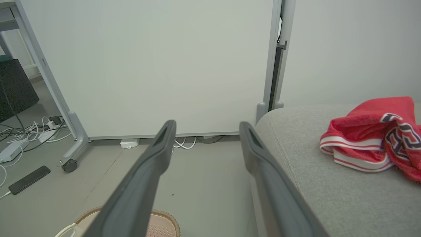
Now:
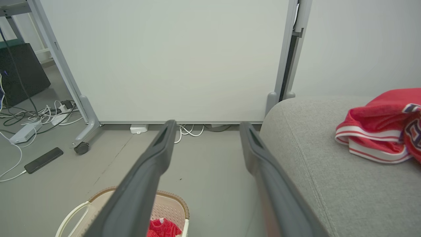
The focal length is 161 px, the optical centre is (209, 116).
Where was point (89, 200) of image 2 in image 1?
[76, 222]
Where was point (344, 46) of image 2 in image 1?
[327, 57]
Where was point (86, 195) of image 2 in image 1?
[73, 215]
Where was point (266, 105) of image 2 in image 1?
[256, 115]
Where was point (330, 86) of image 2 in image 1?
[316, 95]
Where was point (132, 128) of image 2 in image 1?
[122, 143]
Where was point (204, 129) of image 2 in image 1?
[196, 141]
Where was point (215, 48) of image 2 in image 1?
[203, 62]
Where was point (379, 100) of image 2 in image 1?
[359, 110]
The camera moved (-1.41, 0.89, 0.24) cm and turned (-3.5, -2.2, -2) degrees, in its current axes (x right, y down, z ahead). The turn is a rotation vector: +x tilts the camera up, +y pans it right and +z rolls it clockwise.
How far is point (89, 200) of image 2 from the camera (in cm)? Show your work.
Same point in image 1: (76, 222)
Lens distortion: too large to triangulate
Depth ≈ 42.0 cm
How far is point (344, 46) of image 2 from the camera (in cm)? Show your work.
Same point in image 1: (327, 57)
Lens distortion: too large to triangulate
Depth ≈ 58.8 cm
